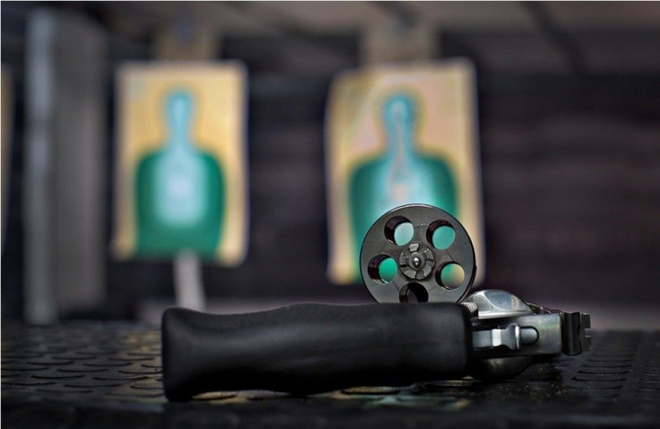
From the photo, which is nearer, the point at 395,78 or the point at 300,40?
the point at 395,78

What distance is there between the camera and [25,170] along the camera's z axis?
3.19 metres

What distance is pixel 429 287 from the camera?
500mm

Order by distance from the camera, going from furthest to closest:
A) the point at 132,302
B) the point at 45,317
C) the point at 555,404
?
1. the point at 132,302
2. the point at 45,317
3. the point at 555,404

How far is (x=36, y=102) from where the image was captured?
318 centimetres

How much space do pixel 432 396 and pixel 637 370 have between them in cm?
18

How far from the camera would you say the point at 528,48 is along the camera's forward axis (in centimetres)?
444

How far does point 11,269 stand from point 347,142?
1.49 meters

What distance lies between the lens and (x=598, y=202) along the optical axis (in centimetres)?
466

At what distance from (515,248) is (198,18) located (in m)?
2.11

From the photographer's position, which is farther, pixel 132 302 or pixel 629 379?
pixel 132 302

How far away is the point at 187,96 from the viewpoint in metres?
3.59

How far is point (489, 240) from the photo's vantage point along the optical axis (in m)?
4.68

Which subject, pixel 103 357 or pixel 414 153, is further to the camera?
pixel 414 153

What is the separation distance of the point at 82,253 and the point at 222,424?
3091 millimetres

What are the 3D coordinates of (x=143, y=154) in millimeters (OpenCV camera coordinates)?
(-789, -253, 3604)

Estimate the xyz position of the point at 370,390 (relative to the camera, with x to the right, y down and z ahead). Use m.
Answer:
(0.02, 0.09, 0.46)

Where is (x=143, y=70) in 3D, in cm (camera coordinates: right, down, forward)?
(-79, -61, 360)

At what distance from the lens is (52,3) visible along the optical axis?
324cm

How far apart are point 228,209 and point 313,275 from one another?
123cm

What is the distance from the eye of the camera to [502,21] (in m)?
3.85

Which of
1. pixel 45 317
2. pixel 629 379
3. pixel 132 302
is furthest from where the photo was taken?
pixel 132 302

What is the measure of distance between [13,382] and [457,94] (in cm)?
310
